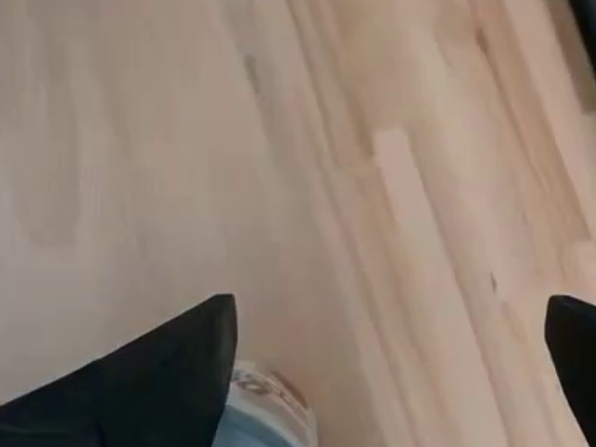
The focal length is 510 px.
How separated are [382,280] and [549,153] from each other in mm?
135

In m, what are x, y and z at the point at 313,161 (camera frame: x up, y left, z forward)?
(0.038, -0.010, 0.315)

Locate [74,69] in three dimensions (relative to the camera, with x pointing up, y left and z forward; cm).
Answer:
(4.9, 7.1, 17.1)

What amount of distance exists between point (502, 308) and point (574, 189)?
9.0cm

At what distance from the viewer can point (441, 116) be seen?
0.314 m

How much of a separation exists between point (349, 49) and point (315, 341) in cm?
18.2

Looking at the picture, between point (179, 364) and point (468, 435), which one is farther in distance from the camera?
point (468, 435)

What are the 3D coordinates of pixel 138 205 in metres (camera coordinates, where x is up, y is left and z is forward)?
(0.006, 0.050, 0.169)

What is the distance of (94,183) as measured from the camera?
0.169m

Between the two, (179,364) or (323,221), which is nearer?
(179,364)

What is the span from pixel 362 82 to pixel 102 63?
0.183 m

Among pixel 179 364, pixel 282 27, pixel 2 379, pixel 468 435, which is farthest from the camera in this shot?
pixel 282 27

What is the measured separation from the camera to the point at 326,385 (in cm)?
29.9

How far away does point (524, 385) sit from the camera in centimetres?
29.7

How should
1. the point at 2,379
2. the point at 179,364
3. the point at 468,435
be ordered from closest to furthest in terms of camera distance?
the point at 179,364
the point at 2,379
the point at 468,435

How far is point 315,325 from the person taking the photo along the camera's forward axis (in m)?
0.303

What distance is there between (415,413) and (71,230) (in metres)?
0.220

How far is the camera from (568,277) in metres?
0.302

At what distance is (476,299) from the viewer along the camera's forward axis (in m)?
0.303

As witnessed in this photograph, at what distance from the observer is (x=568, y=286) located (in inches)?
11.88

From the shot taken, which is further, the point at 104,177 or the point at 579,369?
the point at 104,177

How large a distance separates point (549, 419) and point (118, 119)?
0.289 meters

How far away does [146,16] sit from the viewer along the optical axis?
176 millimetres
